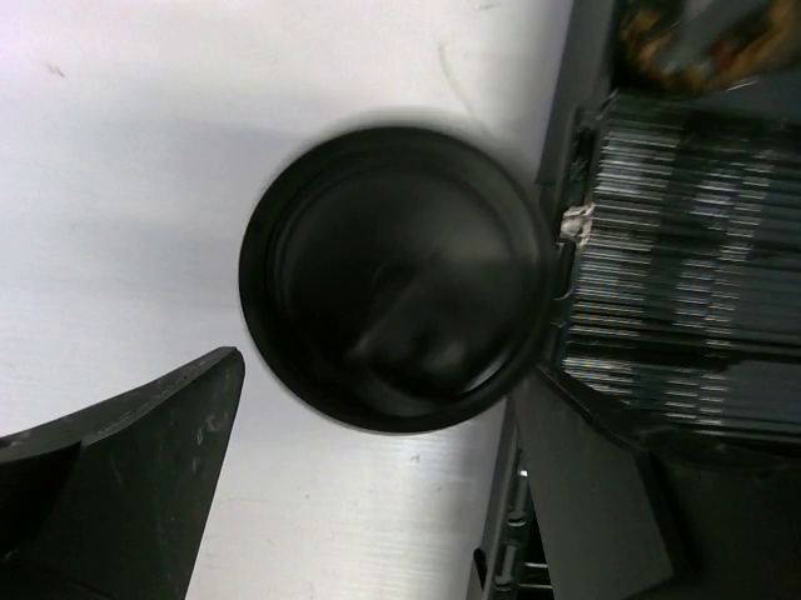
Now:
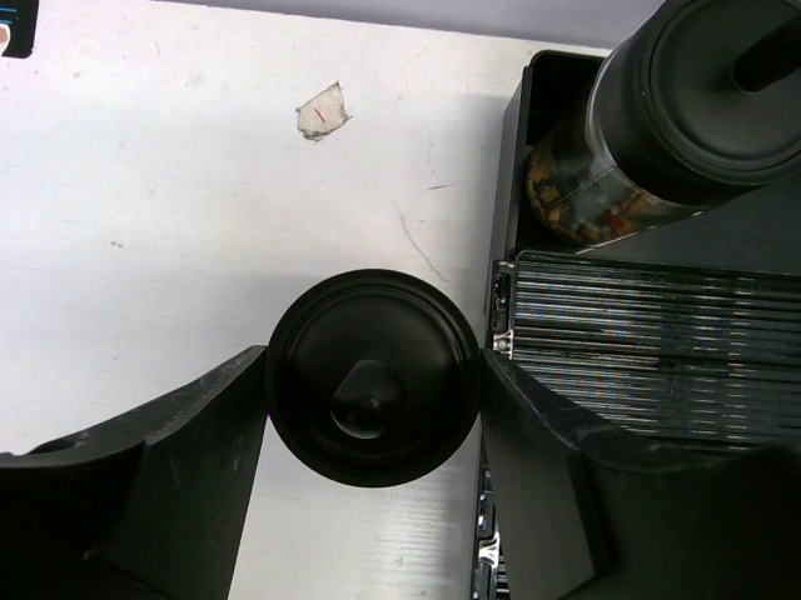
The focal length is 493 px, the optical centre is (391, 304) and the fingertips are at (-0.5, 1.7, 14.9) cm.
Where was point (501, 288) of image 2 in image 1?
[581, 147]
